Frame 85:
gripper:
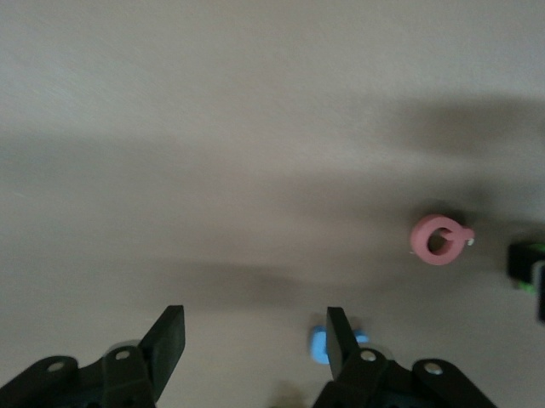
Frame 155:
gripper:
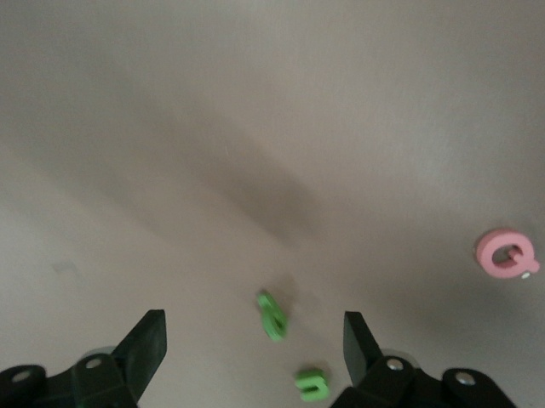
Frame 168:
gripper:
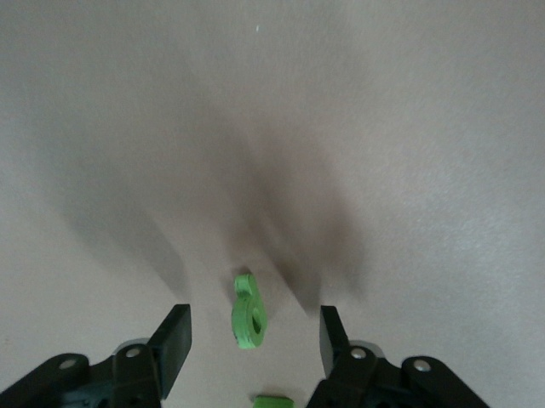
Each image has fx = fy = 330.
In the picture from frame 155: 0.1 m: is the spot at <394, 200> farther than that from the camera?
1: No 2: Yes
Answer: 2
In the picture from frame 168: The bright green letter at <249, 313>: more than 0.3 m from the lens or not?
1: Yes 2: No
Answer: 2
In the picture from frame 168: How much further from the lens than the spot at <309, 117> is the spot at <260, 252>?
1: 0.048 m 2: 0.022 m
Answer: 2
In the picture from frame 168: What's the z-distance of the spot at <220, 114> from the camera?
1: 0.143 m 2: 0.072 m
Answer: 1
